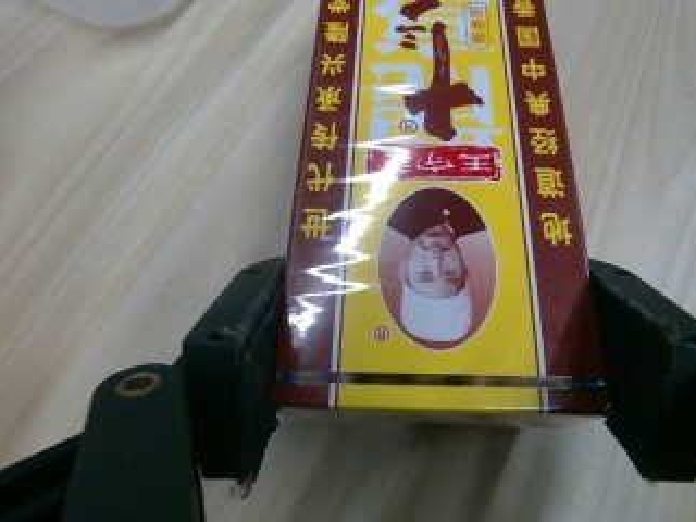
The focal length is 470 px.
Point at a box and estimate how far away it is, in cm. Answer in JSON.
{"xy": [438, 322], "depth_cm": 8.0}
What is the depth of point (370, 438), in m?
0.114
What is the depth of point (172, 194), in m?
0.135
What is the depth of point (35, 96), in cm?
14.4
